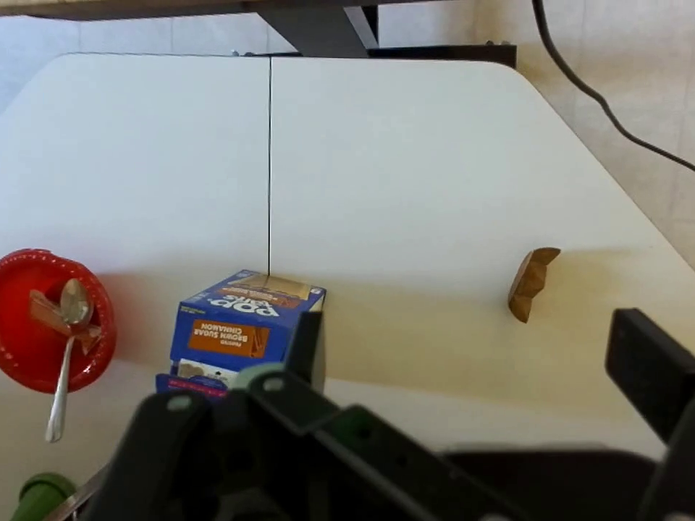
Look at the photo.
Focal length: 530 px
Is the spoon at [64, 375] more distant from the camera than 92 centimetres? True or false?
False.
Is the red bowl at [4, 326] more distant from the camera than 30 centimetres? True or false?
True.
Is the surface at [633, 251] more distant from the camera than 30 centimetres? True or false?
True.
